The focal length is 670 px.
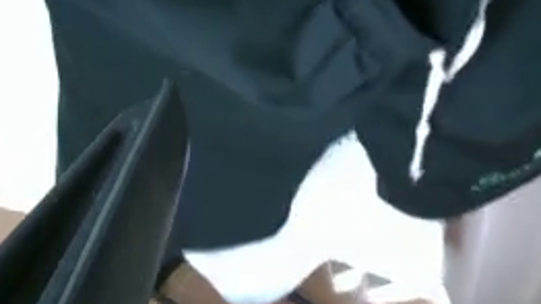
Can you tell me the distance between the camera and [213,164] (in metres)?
0.529

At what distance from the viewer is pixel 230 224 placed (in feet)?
1.965

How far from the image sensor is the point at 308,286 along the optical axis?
4.469 feet

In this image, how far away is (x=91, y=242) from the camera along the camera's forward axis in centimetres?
10.6

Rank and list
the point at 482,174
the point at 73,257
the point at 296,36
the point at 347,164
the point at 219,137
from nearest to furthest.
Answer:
1. the point at 73,257
2. the point at 296,36
3. the point at 219,137
4. the point at 482,174
5. the point at 347,164

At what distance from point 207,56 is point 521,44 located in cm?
28.7

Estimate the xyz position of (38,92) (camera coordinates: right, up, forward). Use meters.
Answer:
(-0.186, 0.049, 0.582)

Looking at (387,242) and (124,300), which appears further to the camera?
(387,242)

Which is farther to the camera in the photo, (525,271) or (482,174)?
(525,271)

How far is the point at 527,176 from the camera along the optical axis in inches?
26.82

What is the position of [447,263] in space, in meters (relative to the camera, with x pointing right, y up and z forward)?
(0.293, -0.184, 1.073)

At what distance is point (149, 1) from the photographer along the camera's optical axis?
0.378 meters

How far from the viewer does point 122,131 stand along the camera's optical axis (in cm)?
13.2

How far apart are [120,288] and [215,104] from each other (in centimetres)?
34.7

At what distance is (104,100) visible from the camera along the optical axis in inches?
17.61

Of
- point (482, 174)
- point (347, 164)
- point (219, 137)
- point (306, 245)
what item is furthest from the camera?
point (306, 245)

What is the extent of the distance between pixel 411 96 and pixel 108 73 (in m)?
0.220

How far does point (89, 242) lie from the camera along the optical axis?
0.349 feet

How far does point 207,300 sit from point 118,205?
127.7 centimetres

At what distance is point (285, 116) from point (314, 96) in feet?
0.150

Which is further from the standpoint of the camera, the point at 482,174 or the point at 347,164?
the point at 347,164

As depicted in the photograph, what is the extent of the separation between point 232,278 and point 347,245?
0.557ft

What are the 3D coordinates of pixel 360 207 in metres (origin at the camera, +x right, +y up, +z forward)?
(0.113, -0.068, 0.819)
